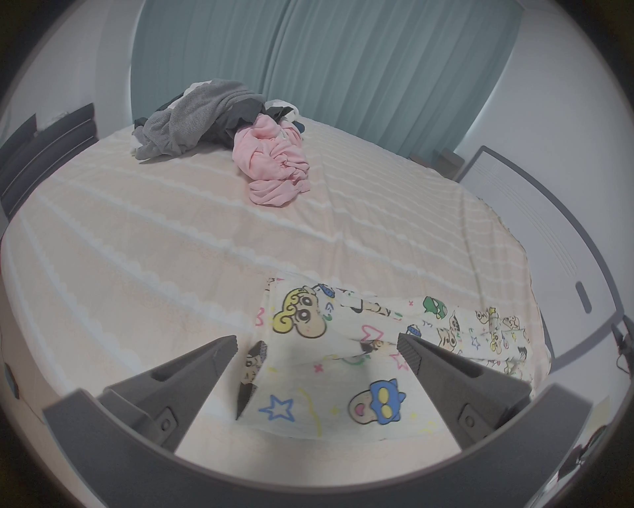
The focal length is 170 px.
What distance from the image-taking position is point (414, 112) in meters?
1.02

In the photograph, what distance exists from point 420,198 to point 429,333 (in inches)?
21.47

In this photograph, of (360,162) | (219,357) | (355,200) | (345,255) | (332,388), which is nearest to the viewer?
(219,357)

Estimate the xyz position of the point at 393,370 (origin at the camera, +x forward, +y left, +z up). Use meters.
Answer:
(0.135, -0.074, -0.111)

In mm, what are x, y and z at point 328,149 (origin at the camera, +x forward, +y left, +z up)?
(561, -45, 376)

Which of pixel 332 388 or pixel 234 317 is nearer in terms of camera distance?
pixel 332 388

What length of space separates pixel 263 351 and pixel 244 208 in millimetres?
200

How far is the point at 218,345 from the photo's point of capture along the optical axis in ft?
0.23

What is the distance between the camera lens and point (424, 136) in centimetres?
119.6

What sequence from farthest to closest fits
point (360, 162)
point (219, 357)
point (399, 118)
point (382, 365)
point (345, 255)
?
point (399, 118) → point (360, 162) → point (345, 255) → point (382, 365) → point (219, 357)

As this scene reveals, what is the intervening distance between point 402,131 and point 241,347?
5.596 ft

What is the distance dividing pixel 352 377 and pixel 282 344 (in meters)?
0.07

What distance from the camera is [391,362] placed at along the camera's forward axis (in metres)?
0.14

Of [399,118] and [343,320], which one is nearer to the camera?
[343,320]

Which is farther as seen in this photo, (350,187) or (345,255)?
(350,187)

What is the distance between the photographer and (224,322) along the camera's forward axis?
140 mm

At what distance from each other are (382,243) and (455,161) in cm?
153.1

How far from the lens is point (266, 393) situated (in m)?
0.10

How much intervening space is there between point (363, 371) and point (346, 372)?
1.6cm

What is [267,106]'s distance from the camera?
14.90 inches

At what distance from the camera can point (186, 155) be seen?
0.956 feet

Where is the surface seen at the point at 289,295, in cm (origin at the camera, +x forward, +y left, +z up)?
(13.6, 2.2, -3.4)

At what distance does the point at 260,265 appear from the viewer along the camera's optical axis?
192mm
